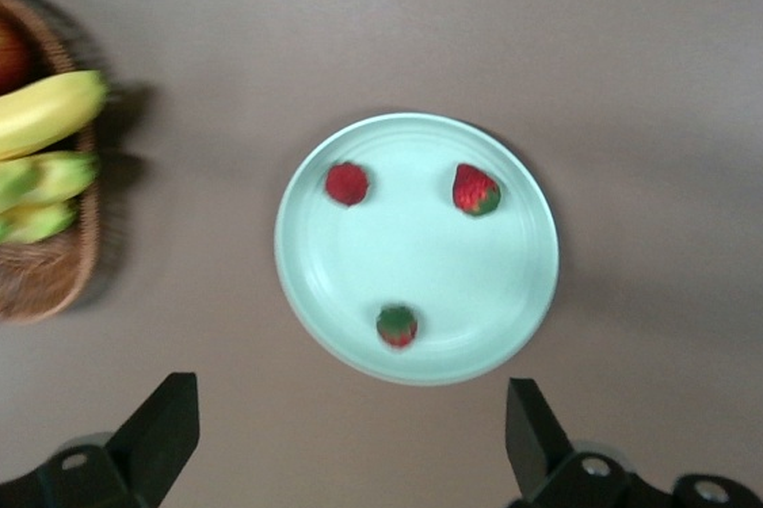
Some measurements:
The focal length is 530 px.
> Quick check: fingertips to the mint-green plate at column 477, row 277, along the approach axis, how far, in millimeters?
219
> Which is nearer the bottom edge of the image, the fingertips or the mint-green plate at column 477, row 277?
the fingertips
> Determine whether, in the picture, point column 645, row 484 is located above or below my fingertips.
below
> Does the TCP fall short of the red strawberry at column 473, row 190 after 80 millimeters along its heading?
yes
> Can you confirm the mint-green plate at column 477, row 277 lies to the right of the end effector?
yes
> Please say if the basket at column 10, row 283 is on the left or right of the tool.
left
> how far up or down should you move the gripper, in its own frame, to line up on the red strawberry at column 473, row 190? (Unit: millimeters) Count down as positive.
-59
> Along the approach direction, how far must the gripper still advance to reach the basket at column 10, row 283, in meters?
0.297
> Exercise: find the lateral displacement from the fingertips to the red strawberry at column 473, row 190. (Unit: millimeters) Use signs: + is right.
+67
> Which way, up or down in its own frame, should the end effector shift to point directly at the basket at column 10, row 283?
down
